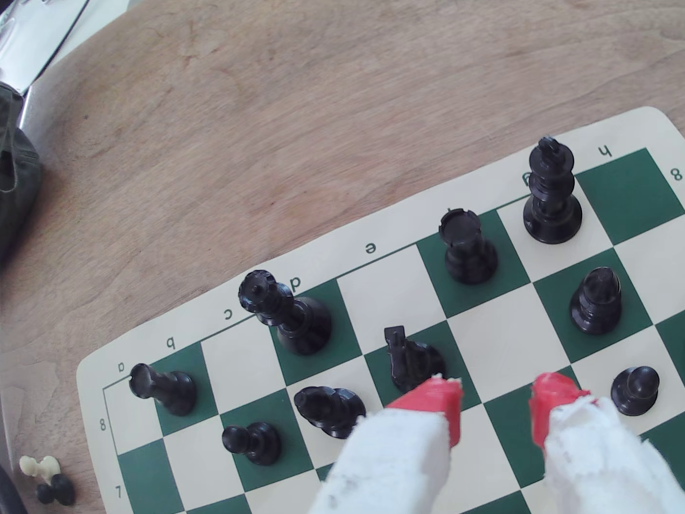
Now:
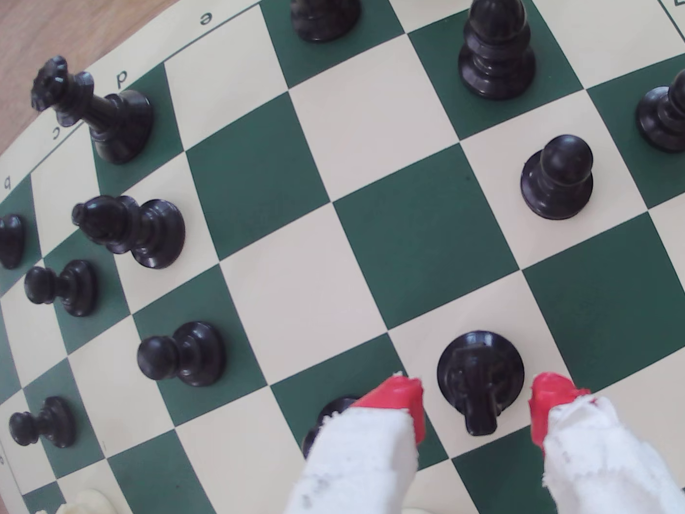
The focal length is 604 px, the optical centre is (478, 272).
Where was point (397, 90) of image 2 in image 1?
[527, 325]
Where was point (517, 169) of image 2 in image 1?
[609, 382]
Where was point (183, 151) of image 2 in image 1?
[362, 355]
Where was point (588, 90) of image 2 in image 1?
[656, 325]
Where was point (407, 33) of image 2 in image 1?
[533, 282]
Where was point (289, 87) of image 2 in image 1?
[447, 317]
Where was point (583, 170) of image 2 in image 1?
[653, 389]
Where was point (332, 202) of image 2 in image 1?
[482, 403]
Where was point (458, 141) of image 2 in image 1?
[570, 364]
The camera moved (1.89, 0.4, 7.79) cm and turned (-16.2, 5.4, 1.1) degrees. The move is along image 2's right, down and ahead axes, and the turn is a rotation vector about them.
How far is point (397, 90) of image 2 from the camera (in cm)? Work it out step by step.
Same point in image 1: (527, 325)
Lens distortion: too large to triangulate
Estimated depth ≈ 15.7 cm
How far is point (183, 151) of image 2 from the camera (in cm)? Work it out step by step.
Same point in image 1: (362, 355)
Lens distortion: too large to triangulate
Estimated depth ≈ 15.8 cm
